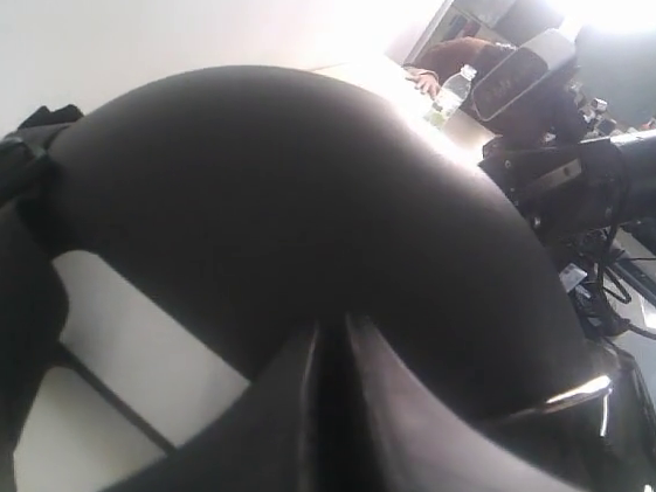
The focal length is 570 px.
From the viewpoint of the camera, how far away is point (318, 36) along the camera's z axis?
54.62 inches

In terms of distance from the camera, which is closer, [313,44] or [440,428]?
[440,428]

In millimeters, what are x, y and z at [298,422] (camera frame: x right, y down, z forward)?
(-4, 23, 75)

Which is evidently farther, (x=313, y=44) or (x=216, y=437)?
(x=313, y=44)

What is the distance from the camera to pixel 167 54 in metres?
0.880

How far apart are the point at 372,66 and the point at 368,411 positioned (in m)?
1.960

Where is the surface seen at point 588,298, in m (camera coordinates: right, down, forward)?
(0.591, 0.119, 1.310)

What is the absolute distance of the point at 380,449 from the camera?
6.9cm

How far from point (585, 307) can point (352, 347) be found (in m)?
1.426

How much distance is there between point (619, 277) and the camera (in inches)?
47.32

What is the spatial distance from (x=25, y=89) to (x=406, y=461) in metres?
0.742

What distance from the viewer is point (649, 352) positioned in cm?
133.6

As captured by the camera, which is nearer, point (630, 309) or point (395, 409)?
point (395, 409)

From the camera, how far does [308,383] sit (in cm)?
8.8

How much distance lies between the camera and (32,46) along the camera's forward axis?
0.640m

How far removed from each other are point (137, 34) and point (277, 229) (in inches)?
29.49

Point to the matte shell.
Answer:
(289, 187)

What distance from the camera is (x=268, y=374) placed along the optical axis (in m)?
0.089
